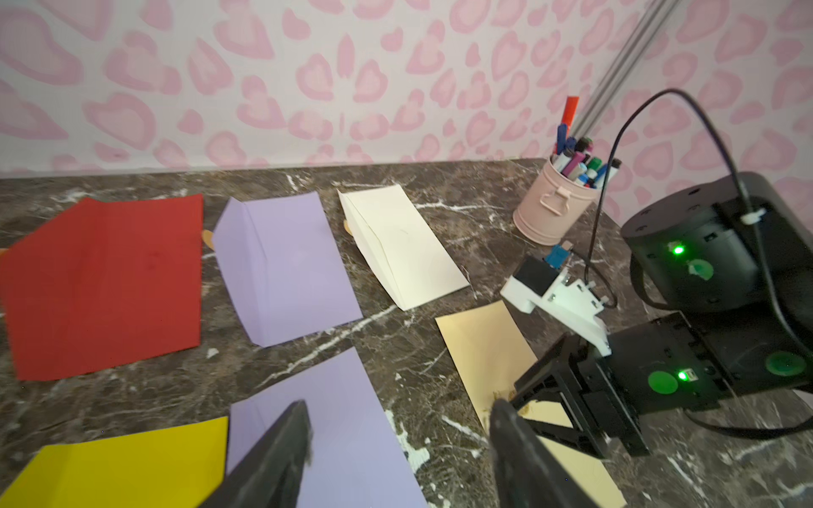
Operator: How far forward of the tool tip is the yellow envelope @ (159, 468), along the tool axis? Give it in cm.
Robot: 6.6cm
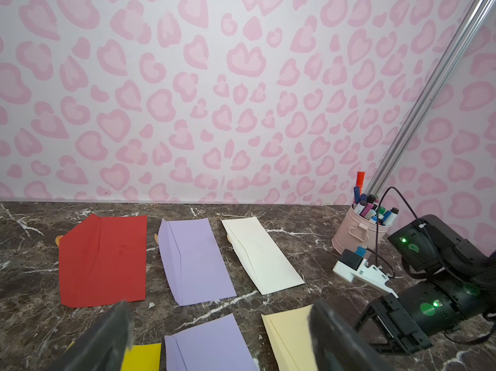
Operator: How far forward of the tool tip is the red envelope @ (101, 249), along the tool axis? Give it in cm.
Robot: 27.7cm
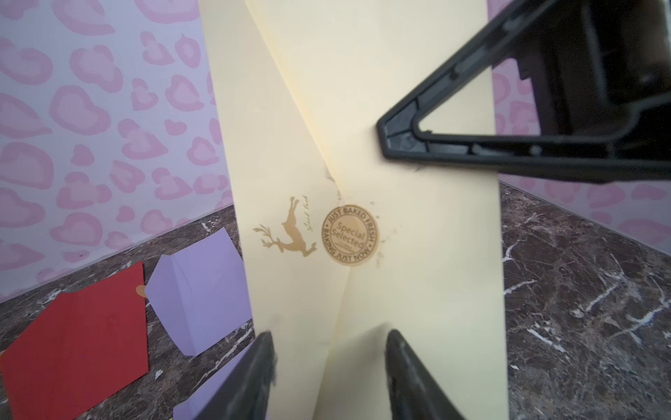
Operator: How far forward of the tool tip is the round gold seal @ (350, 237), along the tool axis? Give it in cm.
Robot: 2.0cm
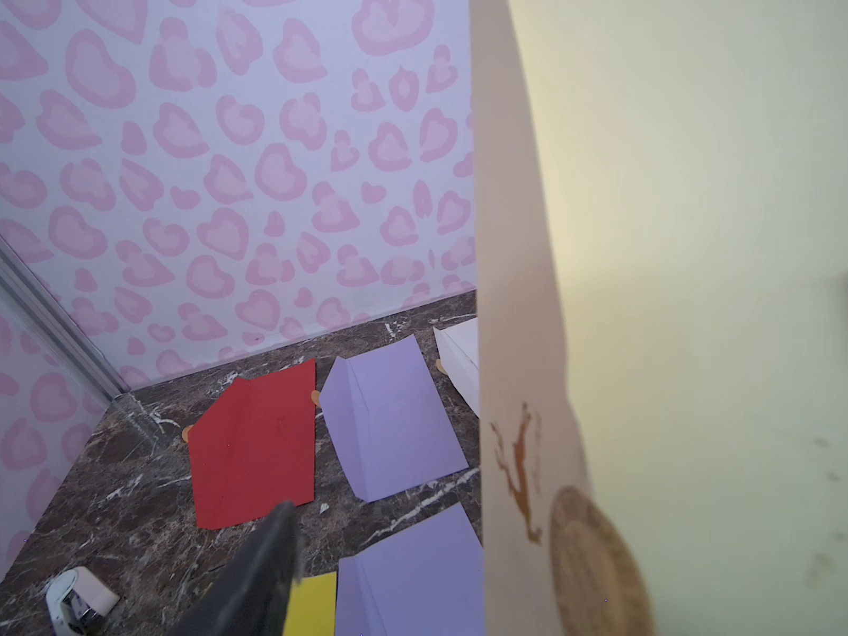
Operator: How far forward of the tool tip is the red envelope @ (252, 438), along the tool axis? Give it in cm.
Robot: 28.5cm
